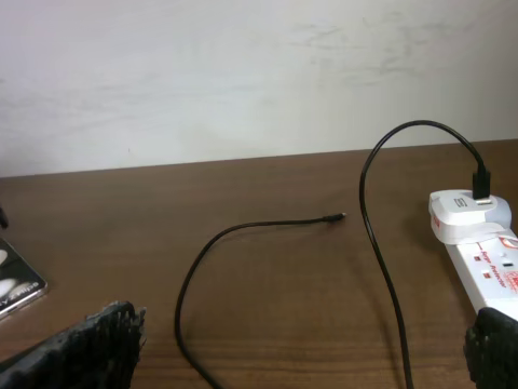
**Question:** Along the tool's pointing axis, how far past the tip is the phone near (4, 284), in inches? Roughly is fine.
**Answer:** 9 in.

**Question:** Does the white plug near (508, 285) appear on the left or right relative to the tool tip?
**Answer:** Right.

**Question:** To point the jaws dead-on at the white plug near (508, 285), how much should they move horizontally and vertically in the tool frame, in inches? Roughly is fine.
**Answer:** Right 6 in / down 5 in.

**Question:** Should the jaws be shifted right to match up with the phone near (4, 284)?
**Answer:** No.

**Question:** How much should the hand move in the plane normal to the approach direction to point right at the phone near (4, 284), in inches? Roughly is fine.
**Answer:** Left 13 in / down 7 in.

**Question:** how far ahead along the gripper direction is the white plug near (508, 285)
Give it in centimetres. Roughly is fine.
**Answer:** 16 cm.

